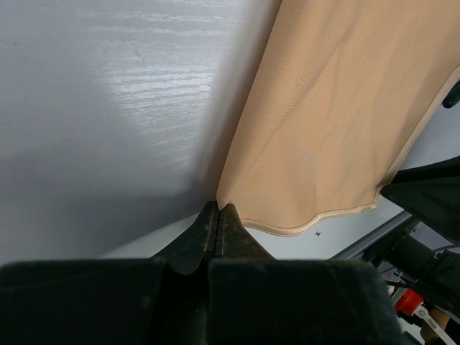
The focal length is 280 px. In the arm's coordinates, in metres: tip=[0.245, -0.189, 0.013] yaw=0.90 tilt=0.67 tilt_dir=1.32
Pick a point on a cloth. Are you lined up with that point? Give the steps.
Cloth: pixel (355, 75)
Where the gripper would land, going straight down: (214, 200)
Offset right in the picture ~ 0.099 m
Offset up in the picture ~ 0.051 m
Picture right, in the arm's axes = (cos(yaw), sin(yaw)) = (cos(0.90), sin(0.90)) = (0.622, 0.783)
Picture up, in the arm's axes = (-sin(yaw), cos(yaw)) = (-0.783, 0.622)
Move = offset right * picture right + offset up * picture up = 0.099 * (0.622, 0.783) + 0.051 * (-0.783, 0.622) = (0.022, 0.109) m
Goal = tip + move = (0.245, -0.189) + (0.022, 0.109) = (0.267, -0.080) m
Distance to move = sqrt(0.022**2 + 0.109**2) = 0.111 m
Lined up (within 0.02 m)? 0.111 >= 0.02, so no
